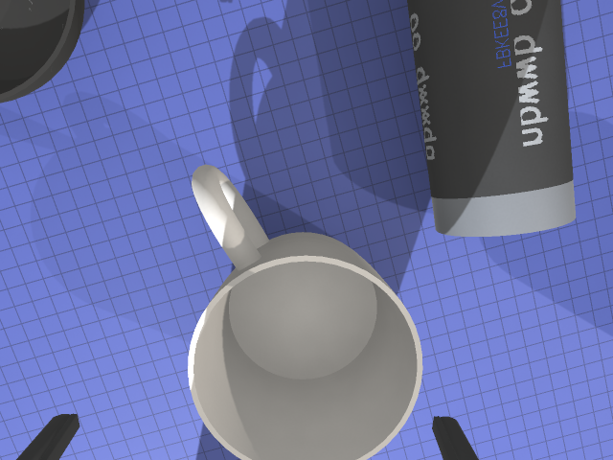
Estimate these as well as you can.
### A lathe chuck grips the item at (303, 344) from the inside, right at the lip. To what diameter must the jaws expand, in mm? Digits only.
76

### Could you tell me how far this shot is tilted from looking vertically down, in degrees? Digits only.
9

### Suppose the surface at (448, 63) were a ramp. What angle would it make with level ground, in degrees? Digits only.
51

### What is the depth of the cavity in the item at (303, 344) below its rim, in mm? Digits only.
62

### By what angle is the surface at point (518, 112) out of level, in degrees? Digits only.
6

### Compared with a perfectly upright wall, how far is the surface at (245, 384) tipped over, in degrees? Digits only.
3

